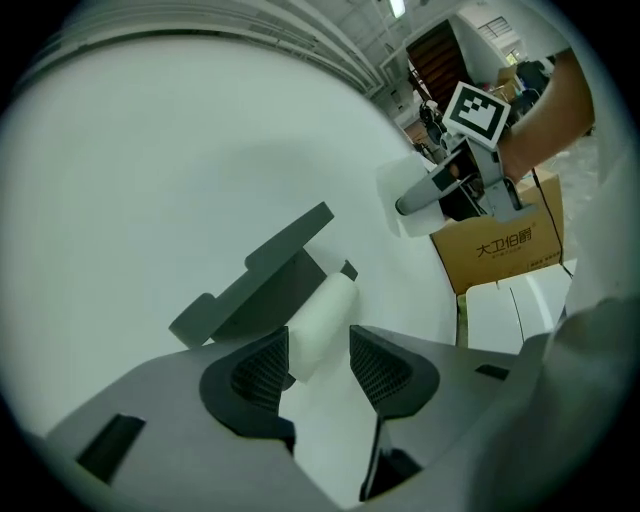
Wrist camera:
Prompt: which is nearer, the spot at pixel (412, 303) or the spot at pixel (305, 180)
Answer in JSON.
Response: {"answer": "spot at pixel (305, 180)"}

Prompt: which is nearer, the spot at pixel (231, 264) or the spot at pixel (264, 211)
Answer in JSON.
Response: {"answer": "spot at pixel (231, 264)"}

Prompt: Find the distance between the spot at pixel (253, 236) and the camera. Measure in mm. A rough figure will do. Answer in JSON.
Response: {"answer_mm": 201}

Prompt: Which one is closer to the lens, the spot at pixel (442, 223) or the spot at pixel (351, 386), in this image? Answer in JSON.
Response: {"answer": "spot at pixel (442, 223)"}

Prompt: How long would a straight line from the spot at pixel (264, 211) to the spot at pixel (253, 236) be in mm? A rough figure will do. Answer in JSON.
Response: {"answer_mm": 47}

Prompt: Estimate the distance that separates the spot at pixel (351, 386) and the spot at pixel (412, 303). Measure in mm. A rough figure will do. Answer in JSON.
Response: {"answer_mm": 327}

